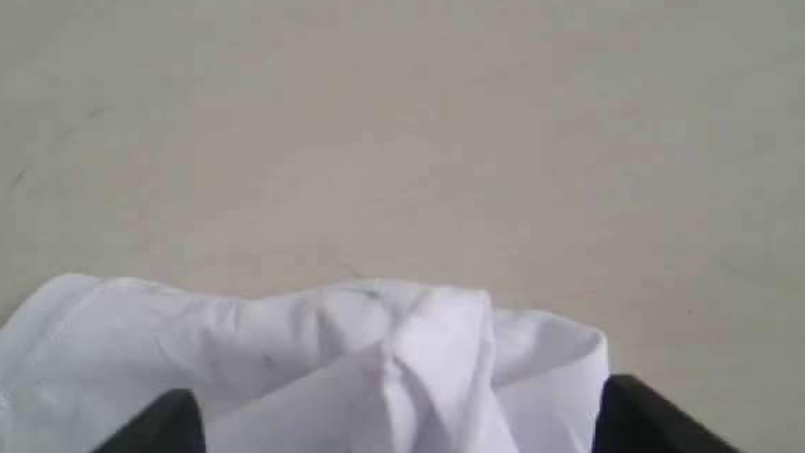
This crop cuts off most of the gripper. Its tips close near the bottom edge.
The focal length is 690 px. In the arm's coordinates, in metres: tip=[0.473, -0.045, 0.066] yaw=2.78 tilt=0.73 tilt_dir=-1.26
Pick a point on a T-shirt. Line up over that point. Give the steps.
T-shirt: pixel (410, 362)
Going straight down, the gripper lands at: (495, 428)
Error right in the image ≈ -0.017 m
Error up in the image ≈ 0.015 m
Image right, in the arm's axes = (cos(yaw), sin(yaw)) = (cos(2.78), sin(2.78)) = (-0.935, 0.354)
Image up, in the arm's axes = (-sin(yaw), cos(yaw)) = (-0.354, -0.935)
Move = error right × image right + error up × image up = -0.017 × (-0.935, 0.354) + 0.015 × (-0.354, -0.935) = (0.011, -0.020) m
New position = tip + move = (0.473, -0.045) + (0.011, -0.020) = (0.484, -0.065) m
Distance to move = √(0.011² + (-0.020)²) = 0.023 m
Lined up to begin with (within 0.02 m)? 0.023 ≥ 0.02, so no
